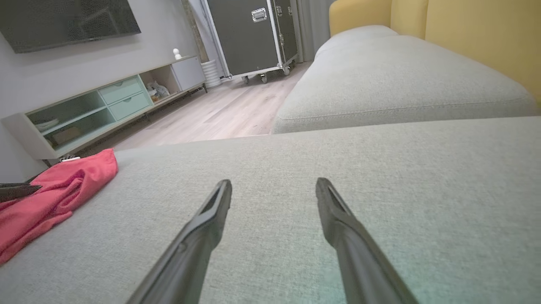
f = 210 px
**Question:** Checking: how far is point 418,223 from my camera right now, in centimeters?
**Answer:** 15.4 centimeters

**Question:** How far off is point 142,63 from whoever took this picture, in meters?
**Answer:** 2.370 meters

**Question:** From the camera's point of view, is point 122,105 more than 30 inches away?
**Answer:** yes

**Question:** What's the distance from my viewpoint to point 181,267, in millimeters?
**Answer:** 68 millimeters

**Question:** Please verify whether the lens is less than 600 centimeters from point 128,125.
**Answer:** yes

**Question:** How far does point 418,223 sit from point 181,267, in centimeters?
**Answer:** 16.5 centimeters

